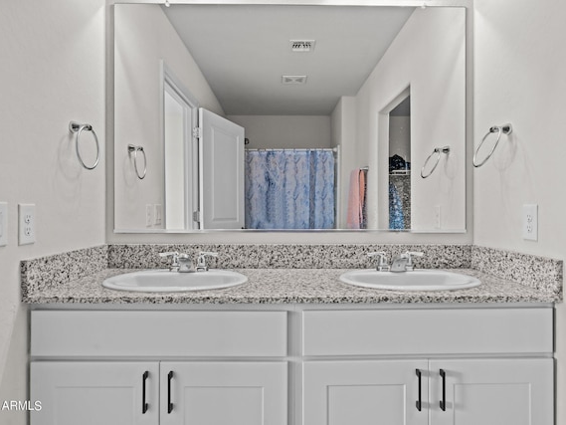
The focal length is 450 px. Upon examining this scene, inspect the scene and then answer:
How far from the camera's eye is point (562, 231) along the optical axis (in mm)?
1305

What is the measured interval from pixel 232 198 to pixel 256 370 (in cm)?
79

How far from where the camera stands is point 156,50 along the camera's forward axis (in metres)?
1.91

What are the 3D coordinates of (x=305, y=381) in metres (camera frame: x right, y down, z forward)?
(0.07, 0.50, 1.33)

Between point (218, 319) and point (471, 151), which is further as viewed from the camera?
point (471, 151)

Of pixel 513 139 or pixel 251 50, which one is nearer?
pixel 513 139

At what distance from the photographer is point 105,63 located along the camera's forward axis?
1.89m

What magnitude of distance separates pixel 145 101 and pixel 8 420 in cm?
126

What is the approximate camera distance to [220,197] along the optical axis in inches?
75.2

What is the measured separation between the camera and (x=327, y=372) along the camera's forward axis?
1330mm

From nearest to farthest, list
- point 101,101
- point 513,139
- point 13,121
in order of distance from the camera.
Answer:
point 13,121 → point 513,139 → point 101,101

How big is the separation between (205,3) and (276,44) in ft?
1.12

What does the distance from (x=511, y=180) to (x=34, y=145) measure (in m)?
1.57

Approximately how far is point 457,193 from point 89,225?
4.93 feet

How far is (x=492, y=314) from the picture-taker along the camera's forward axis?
135 centimetres

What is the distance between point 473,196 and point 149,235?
54.7 inches

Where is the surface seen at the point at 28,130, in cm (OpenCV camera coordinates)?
(-74, -24, 131)

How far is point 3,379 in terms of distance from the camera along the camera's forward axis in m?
1.21

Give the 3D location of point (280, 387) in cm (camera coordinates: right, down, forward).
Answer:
(-1, 52, 133)

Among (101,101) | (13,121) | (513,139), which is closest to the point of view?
(13,121)

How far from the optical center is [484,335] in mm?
1345

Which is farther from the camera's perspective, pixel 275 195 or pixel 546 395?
pixel 275 195

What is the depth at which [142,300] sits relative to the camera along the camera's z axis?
133cm
